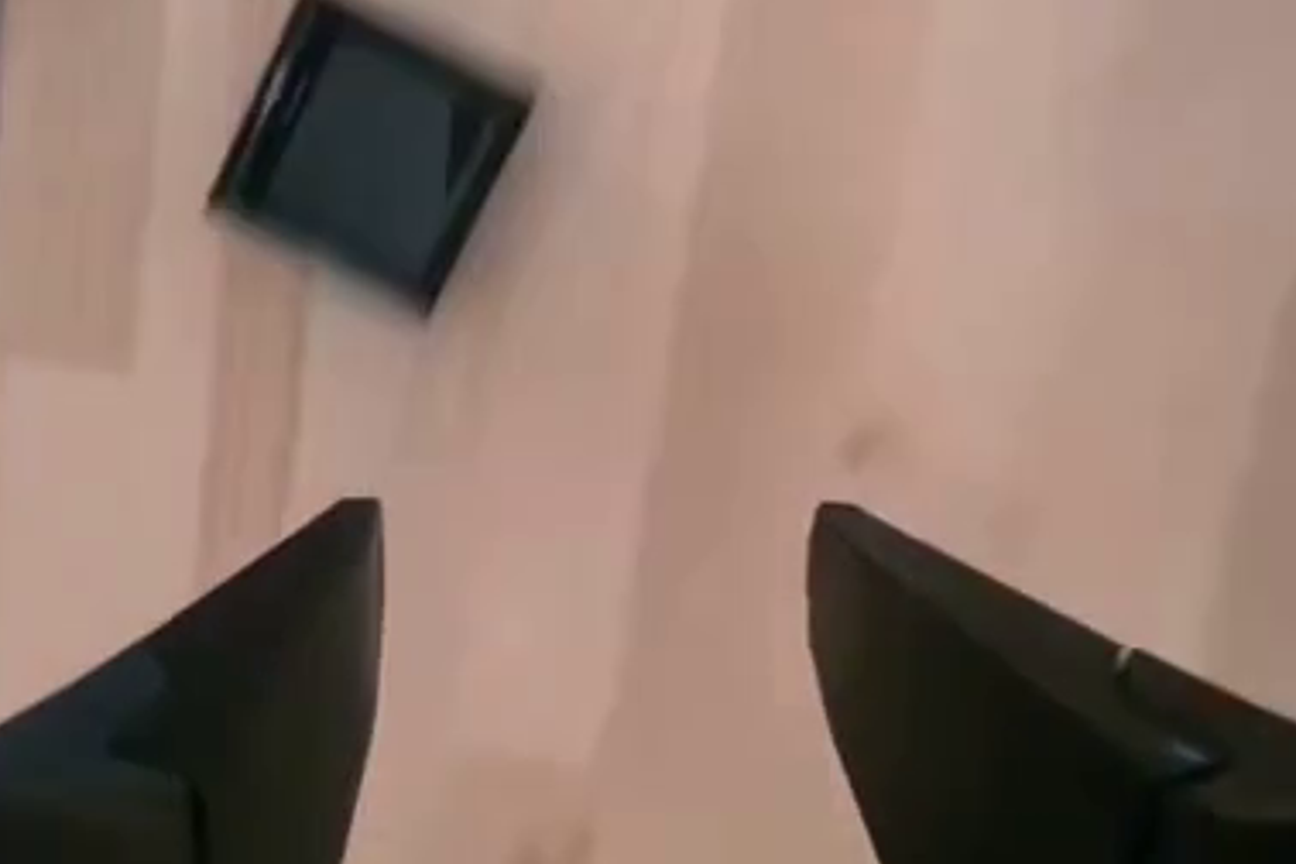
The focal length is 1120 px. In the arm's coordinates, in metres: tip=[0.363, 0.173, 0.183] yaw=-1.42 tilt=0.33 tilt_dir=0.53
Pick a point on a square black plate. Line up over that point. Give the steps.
Square black plate: pixel (368, 152)
Going straight down, the gripper lands at: (629, 421)
Gap right in the picture ≈ -0.065 m
Gap up in the picture ≈ 0.067 m
Picture right, in the arm's axes = (cos(yaw), sin(yaw)) = (cos(-1.42), sin(-1.42)) = (0.150, -0.989)
Picture up, in the arm's axes = (-sin(yaw), cos(yaw)) = (0.989, 0.150)
Move = gap right · picture right + gap up · picture up = -0.065 · (0.150, -0.989) + 0.067 · (0.989, 0.150) = (0.057, 0.074) m
Goal = tip + move = (0.363, 0.173) + (0.057, 0.074) = (0.420, 0.247) m
Length of the move = √(0.057² + 0.074²) = 0.093 m
Lined up already (within 0.02 m)? 0.093 ≥ 0.02, so no
